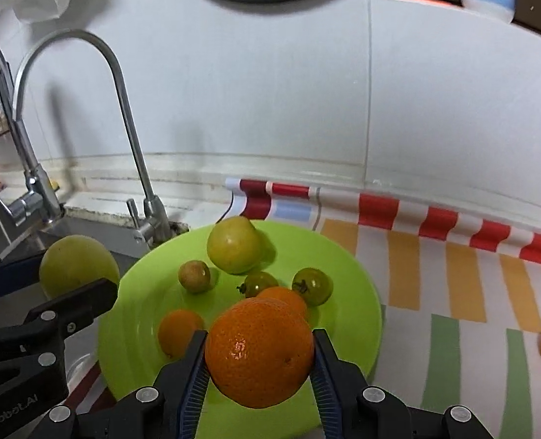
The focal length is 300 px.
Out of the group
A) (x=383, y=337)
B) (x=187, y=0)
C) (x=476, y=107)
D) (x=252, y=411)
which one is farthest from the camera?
(x=187, y=0)

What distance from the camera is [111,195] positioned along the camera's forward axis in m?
0.445

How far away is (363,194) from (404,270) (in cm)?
8.8

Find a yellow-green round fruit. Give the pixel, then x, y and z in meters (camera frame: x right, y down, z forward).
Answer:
(234,245), at (-0.029, 0.021, 0.244)

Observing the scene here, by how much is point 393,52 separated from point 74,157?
53.0 centimetres

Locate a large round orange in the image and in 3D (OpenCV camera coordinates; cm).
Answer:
(259, 353), at (-0.3, 4.0, 8.5)

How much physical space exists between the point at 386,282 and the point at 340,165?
13.8cm

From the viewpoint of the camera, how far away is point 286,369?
3.34 inches

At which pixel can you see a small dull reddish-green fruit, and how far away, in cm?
[195, 277], 23.9 cm

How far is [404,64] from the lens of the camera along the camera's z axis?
0.787ft

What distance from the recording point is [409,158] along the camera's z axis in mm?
289

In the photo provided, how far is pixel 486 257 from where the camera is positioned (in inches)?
10.55

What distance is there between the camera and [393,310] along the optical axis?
0.739ft

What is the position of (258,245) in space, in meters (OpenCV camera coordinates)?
(-0.010, 0.022, 0.251)

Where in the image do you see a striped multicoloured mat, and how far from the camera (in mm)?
[476,311], 212 mm

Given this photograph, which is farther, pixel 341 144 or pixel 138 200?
pixel 138 200

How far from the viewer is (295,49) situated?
269 mm

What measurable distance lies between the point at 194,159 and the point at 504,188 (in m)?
0.376

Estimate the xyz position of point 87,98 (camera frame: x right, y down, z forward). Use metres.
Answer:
(-0.281, -0.200, 0.386)

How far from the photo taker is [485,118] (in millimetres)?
232

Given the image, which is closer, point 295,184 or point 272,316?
point 272,316
